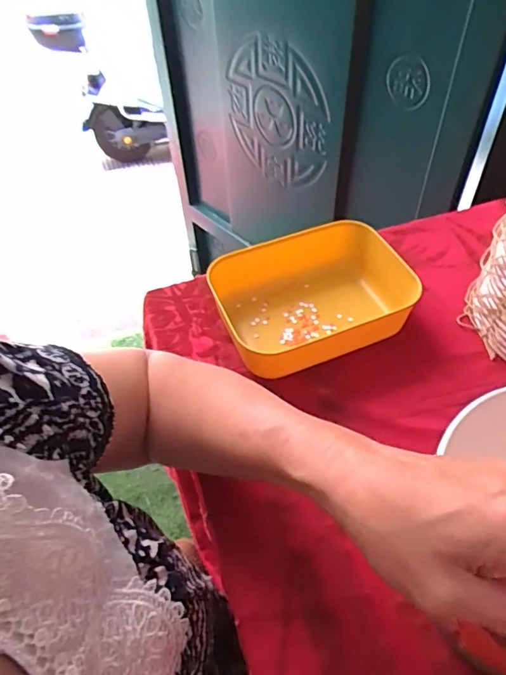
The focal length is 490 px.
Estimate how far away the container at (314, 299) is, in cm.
50.2
